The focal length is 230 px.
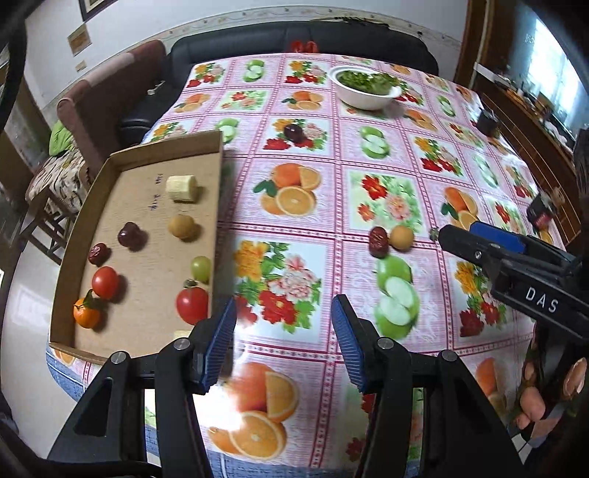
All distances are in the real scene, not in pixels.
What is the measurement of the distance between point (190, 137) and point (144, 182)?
0.312ft

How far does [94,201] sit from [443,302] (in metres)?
0.461

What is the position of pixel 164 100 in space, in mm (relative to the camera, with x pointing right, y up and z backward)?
(-725, 860, -1053)

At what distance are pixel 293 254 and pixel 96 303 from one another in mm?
223

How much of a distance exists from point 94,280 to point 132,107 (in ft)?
4.706

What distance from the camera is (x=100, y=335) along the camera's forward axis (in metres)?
0.171

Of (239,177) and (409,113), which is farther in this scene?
(409,113)

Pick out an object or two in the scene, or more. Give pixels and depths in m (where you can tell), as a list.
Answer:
- green grape (201, 267): 0.196 m
- small dark box (488, 123)
- dark plum (293, 132): 0.305 m
- table (331, 206): 0.254 m
- tan round fruit (181, 227): 0.217 m
- red date (98, 254): 0.205 m

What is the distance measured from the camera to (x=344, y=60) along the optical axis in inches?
16.58

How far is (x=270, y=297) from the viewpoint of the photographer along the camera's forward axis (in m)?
0.203

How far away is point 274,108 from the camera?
0.374 m

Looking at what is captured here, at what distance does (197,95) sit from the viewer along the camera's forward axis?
42.3cm

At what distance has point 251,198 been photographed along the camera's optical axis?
0.265m

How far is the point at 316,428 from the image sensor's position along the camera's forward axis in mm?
135

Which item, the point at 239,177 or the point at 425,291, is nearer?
the point at 425,291

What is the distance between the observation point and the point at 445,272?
0.202 metres

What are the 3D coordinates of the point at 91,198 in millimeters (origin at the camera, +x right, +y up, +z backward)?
(-279, 62, -238)

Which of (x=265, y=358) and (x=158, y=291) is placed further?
(x=158, y=291)
